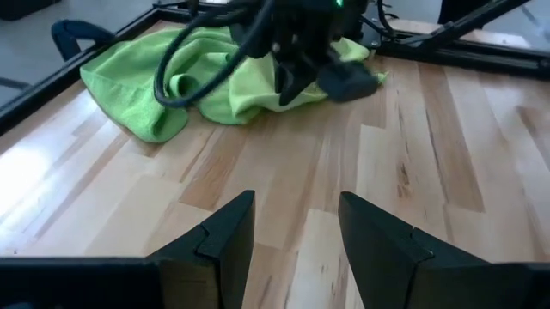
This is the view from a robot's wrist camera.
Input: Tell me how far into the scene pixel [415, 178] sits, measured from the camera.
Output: 0.296 meters.
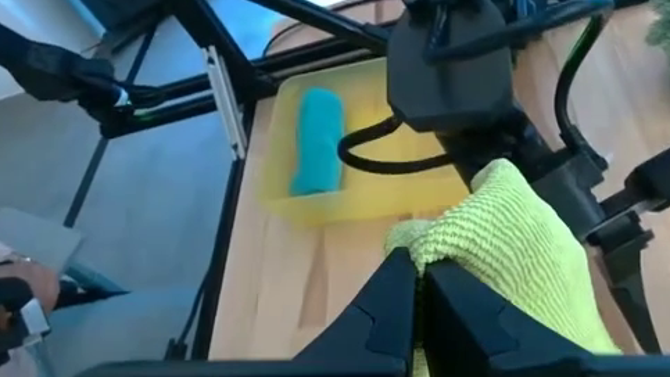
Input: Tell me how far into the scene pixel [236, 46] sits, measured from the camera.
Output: 0.621 meters.
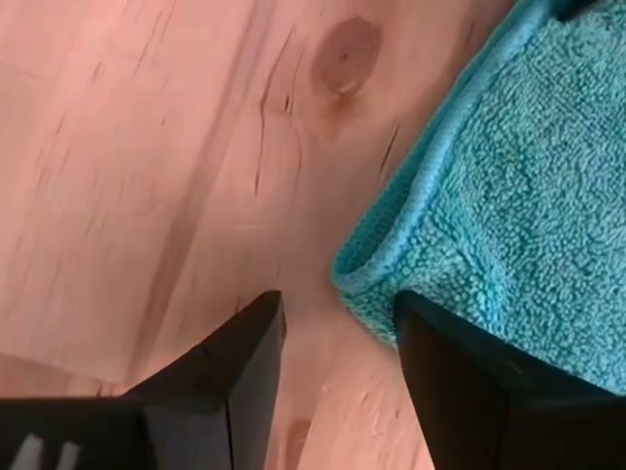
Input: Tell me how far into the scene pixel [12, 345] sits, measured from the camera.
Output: 0.090 meters.
